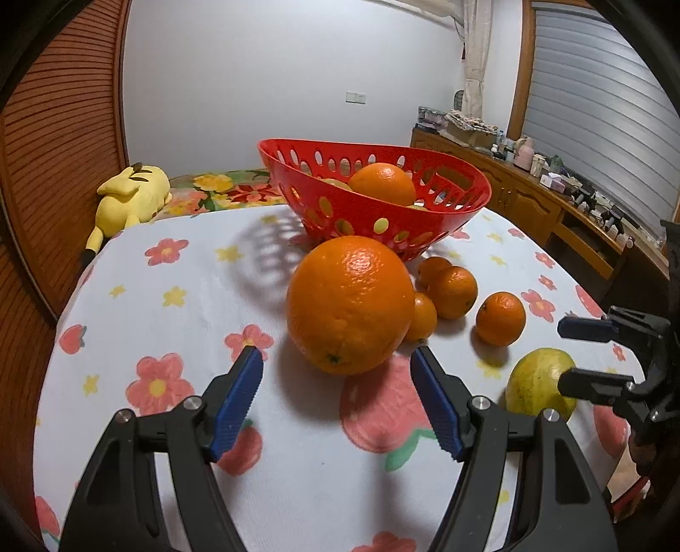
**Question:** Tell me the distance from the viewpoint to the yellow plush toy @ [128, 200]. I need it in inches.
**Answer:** About 23.5 in

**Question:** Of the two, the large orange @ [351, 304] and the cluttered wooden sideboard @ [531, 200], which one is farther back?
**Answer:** The cluttered wooden sideboard

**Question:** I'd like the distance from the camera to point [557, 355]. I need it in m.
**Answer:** About 0.119 m

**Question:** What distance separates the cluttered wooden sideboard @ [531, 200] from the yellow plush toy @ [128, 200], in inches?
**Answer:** About 72.3 in

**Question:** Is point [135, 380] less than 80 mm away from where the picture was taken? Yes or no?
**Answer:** No

